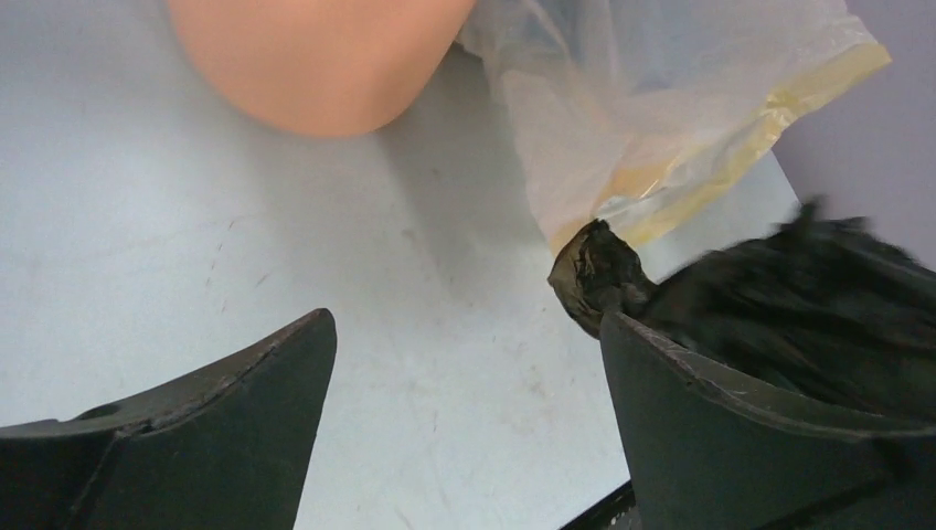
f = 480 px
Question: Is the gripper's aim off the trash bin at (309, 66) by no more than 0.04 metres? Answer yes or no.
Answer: no

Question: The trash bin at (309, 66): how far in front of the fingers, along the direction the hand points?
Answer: 21.4 centimetres

